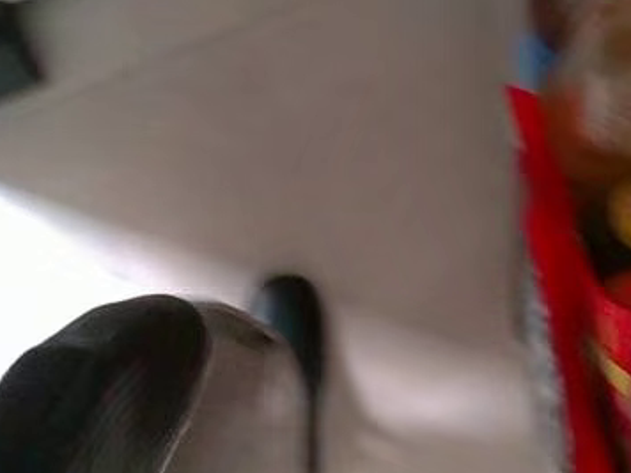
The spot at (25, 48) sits 63.3 cm from the camera.
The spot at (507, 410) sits 61.9 cm from the camera.
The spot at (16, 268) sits 65.8 cm from the camera.
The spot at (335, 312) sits 63.8 cm from the camera.
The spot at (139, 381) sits 8.0 cm from the camera.
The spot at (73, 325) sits 8.5 cm from the camera.
